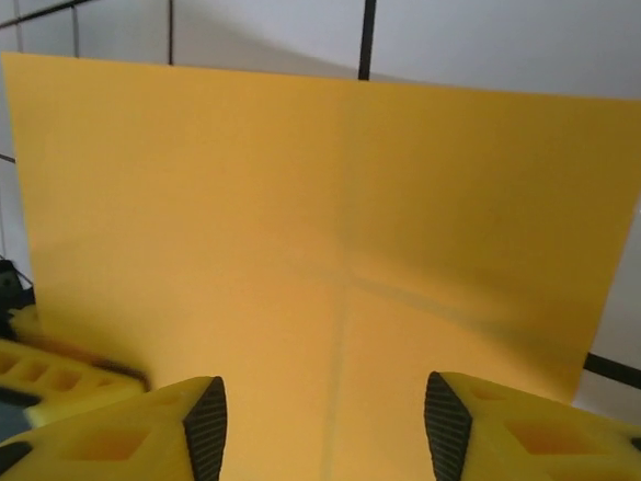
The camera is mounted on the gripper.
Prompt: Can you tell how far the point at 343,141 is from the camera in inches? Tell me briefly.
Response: Looks like 5 in.

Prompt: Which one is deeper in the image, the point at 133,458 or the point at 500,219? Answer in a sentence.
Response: The point at 500,219 sits farther back.

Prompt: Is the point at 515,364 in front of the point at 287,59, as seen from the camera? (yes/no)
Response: yes

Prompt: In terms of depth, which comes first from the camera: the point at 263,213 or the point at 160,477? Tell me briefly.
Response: Closer: the point at 160,477

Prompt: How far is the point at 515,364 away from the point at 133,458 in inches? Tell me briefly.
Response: 3 in or so.

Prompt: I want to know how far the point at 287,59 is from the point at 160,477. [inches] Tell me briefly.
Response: About 5 in.

